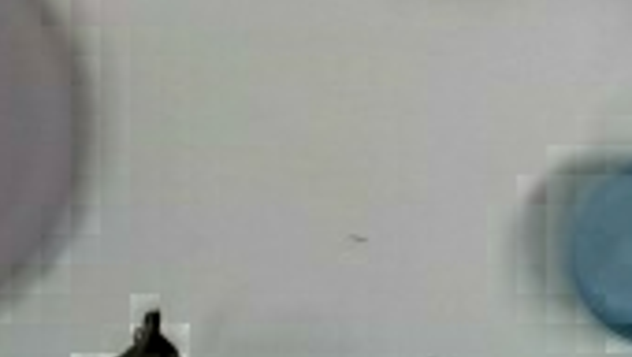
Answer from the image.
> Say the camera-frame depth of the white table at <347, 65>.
24.0 in
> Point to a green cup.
I can't see the green cup here.
